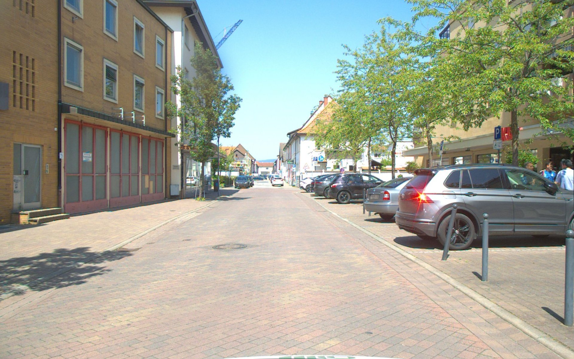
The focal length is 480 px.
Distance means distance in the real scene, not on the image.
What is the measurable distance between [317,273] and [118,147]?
57.0 feet

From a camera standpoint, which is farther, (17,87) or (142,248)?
(17,87)

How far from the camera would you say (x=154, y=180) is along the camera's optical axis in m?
27.3

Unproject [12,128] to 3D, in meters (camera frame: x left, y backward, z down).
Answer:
(8.55, -14.77, -1.39)

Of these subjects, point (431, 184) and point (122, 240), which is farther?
point (122, 240)

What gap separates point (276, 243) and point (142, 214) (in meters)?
9.91

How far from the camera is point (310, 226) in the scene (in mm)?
15190

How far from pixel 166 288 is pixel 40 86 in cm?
1243

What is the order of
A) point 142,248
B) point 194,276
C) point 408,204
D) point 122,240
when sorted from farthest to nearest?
1. point 122,240
2. point 142,248
3. point 408,204
4. point 194,276

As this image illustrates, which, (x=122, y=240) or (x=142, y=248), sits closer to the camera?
(x=142, y=248)

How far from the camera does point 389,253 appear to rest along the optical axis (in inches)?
382

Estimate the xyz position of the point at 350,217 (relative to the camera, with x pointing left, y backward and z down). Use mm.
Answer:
(-2258, -18659, 1487)

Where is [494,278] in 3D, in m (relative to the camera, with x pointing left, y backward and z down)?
(-2.89, -6.87, 1.39)

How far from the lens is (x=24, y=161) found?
1554 cm

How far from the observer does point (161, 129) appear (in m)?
28.8

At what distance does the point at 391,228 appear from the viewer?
14.0 metres

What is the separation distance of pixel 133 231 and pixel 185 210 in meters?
8.24

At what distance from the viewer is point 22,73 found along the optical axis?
15415mm

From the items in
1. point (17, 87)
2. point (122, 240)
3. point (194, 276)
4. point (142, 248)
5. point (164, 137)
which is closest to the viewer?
point (194, 276)

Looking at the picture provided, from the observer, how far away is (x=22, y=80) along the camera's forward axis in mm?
15379

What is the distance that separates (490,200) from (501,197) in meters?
0.23

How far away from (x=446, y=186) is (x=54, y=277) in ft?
23.9

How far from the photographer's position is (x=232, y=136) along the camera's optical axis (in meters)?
31.3
